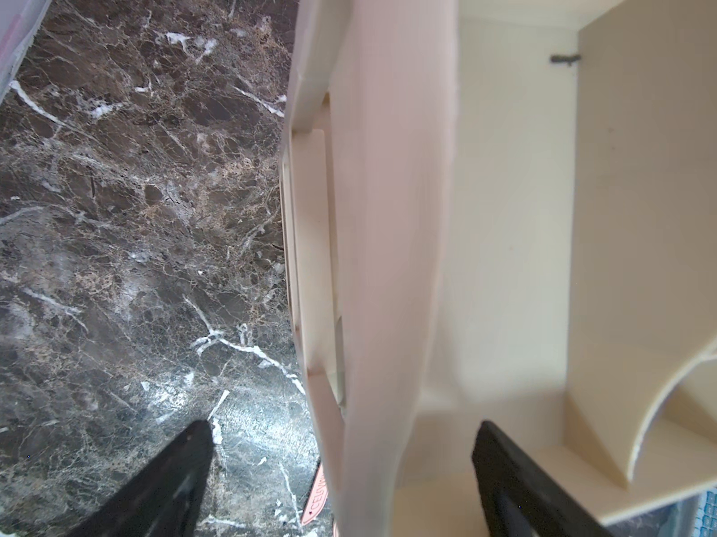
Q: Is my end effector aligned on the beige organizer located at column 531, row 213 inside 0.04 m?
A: nope
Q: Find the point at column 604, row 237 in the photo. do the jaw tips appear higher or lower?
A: lower
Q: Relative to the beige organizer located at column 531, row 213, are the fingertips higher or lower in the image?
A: lower
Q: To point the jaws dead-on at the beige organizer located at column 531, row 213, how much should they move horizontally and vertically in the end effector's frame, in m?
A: right: 0.072, then up: 0.054
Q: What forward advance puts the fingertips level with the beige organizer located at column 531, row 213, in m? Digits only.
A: 0.047
